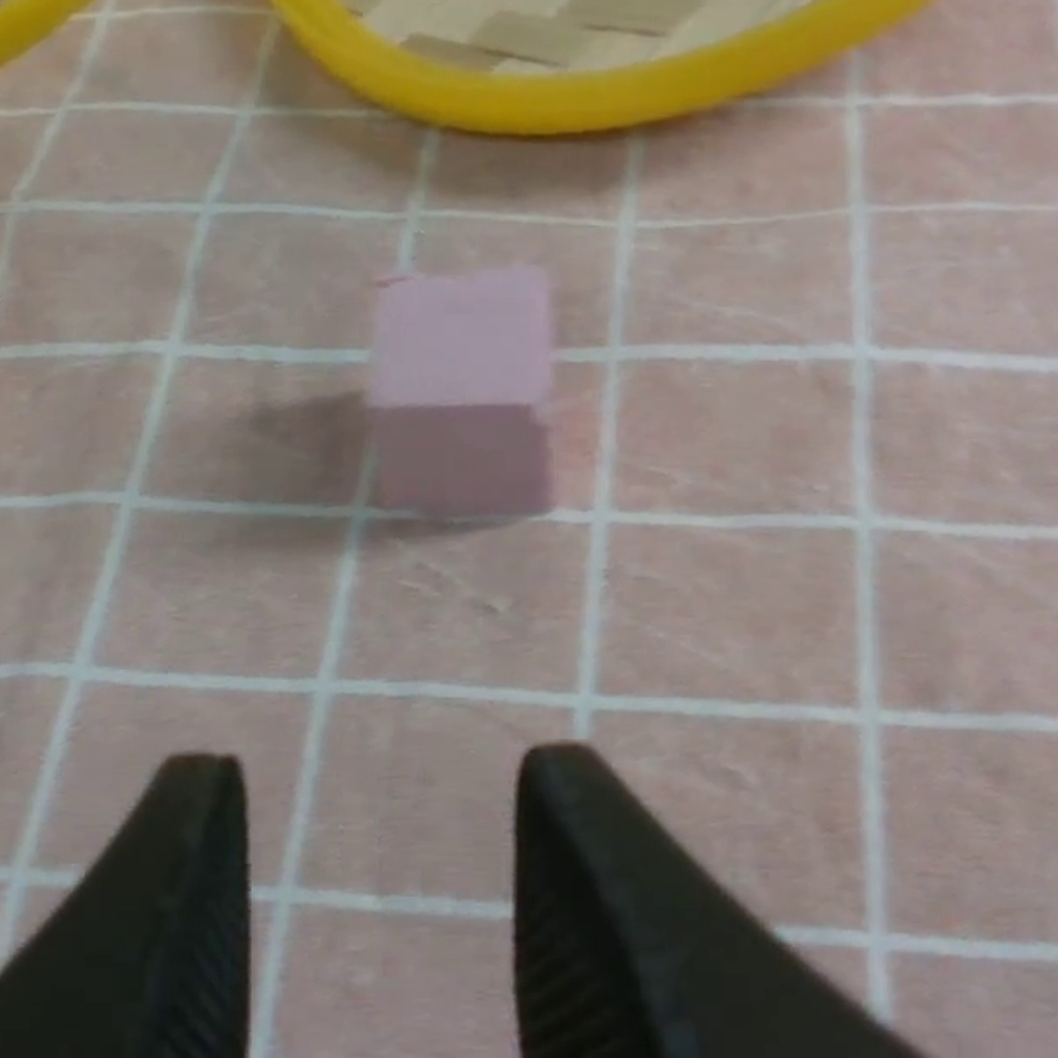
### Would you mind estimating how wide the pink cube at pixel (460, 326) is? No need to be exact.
About 3 cm

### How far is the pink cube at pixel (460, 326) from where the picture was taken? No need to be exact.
About 29 cm

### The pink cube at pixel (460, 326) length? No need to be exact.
About 5 cm

